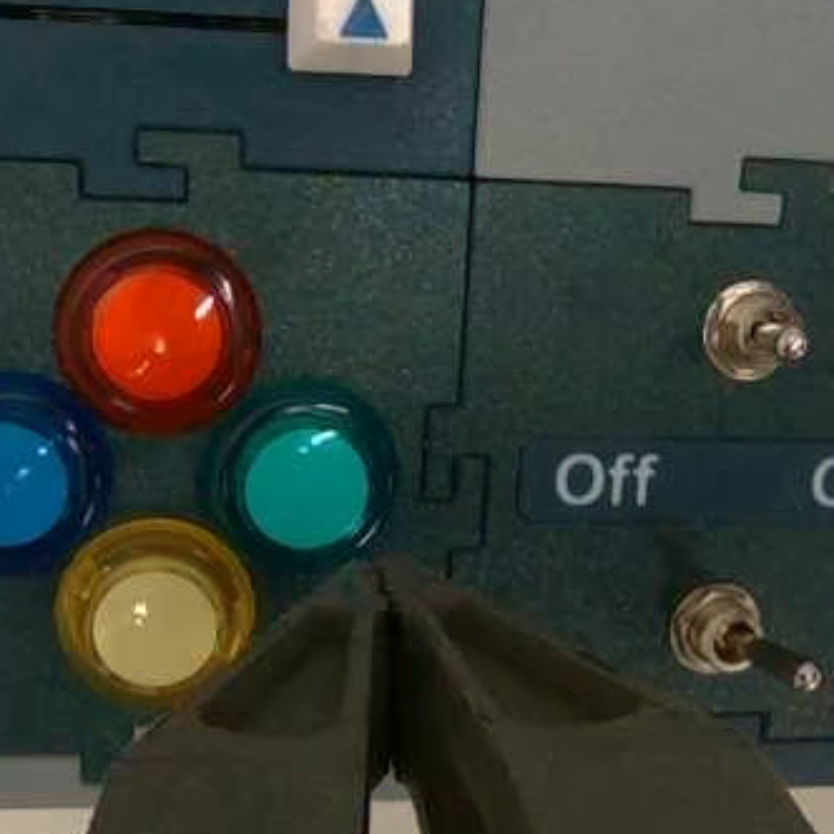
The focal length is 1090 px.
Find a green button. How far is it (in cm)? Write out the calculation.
Pixel: (302, 488)
Endpoints: (246, 546), (370, 411)
Apparent size = √((370 − 246)² + (546 − 411)²) = 183 px
Physical size ≈ 2.9 cm
Depth = focal length × physical size / apparent size = 1090 × 2.9 / 183 = 17.3 cm
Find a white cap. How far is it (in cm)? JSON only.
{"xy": [350, 26], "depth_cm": 15.5}
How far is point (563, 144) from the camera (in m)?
0.176
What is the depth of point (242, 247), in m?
0.173
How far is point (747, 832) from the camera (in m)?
0.072
